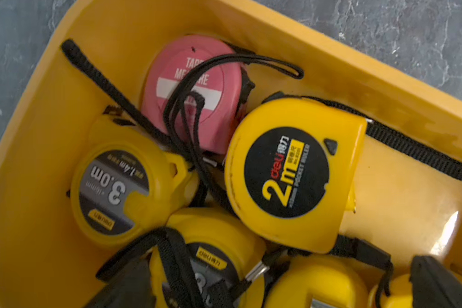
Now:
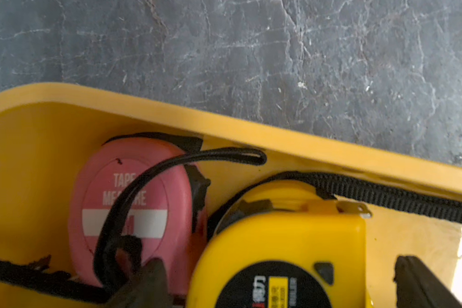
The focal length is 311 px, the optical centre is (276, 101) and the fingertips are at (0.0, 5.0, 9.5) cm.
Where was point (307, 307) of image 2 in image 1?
[311, 166]
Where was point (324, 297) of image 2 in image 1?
[325, 162]
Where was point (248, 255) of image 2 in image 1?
[281, 120]
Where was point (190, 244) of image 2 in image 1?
[232, 121]
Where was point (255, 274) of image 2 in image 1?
[283, 135]
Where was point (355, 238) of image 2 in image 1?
[358, 131]
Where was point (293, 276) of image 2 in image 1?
[308, 143]
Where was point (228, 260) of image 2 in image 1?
[267, 119]
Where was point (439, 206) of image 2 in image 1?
[426, 152]
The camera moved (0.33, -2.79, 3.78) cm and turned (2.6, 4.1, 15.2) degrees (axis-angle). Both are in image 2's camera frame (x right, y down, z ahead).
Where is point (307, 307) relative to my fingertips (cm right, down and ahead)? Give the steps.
Same point in image 1: (311, 166)
Lens distortion: small
With the camera's turn undone = (311, 166) rotated by (-2.6, -4.1, -15.2) degrees = (307, 172)
Shift in y = 172 - 307 = -135 px
Pixels from centre = 172 - 101 = 71 px
Depth = (focal length × move down - pixels from centre × move ahead) / shift = (311 × (-2.79) - 71 × 3.78) / (-135) = (-867.69 - 268.38) / (-135) = -1136.07 / (-135) = 8.4 cm
Right of the camera ≈ 0.8 cm
Down from the camera ≈ 5.3 cm
Offset = (right, down, depth) - fingertips = (0.8, 5.3, 8.4) - (0.0, 5.0, 9.5) = (0.8, 0.3, -1.1) cm
If I closed now, would that point be between the fingertips? yes
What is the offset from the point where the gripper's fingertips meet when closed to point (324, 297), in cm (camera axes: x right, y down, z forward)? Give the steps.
Same point in image 1: (325, 162)
Lens distortion: small
With the camera's turn undone = (325, 162) rotated by (-2.6, -4.1, -15.2) degrees = (319, 164)
Shift in y = 164 - 297 = -133 px
Pixels from centre = 164 - 101 = 63 px
Depth = (focal length × move down - pixels from centre × move ahead) / shift = (311 × (-2.79) - 63 × 3.78) / (-133) = (-867.69 - 238.14) / (-133) = -1105.83 / (-133) = 8.3 cm
Right of the camera ≈ 1.3 cm
Down from the camera ≈ 4.9 cm
Offset = (right, down, depth) - fingertips = (1.3, 4.9, 8.3) - (0.0, 5.0, 9.5) = (1.3, -0.1, -1.2) cm
If I closed now, would that point be between the fingertips? yes
